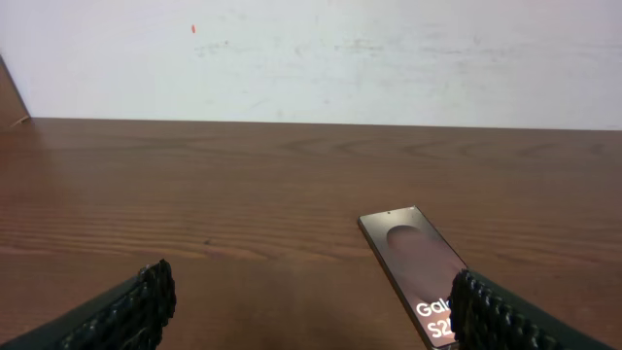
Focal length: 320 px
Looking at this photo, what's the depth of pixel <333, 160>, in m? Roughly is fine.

Approx. 0.48 metres.

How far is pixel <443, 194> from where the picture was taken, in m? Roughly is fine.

Approx. 0.41 metres.

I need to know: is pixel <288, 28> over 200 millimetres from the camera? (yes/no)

Yes.

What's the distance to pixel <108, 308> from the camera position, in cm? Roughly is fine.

Approx. 7 centimetres.

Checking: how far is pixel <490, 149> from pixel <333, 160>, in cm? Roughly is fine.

Approx. 27 centimetres.

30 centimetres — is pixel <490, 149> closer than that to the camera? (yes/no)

No.

